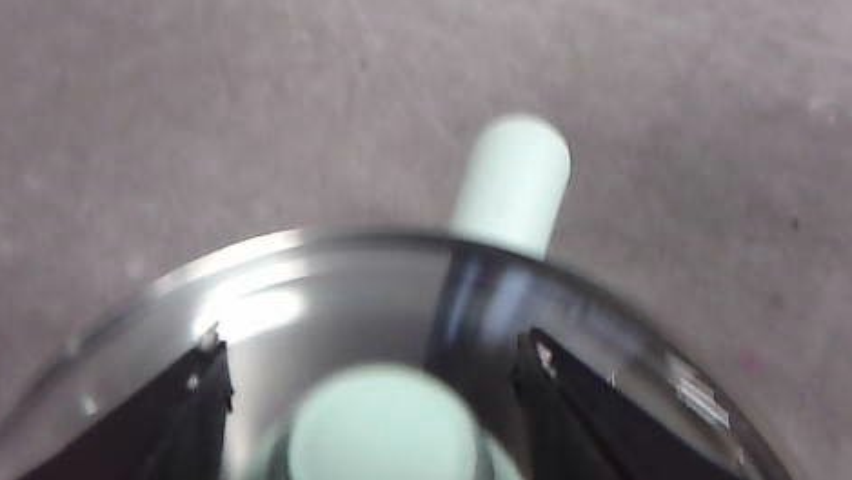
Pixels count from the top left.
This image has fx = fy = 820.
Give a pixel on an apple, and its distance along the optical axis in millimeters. I don't see the apple anywhere in the frame.
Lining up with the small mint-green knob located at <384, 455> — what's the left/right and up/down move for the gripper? Correction is 0mm right and 6mm down.
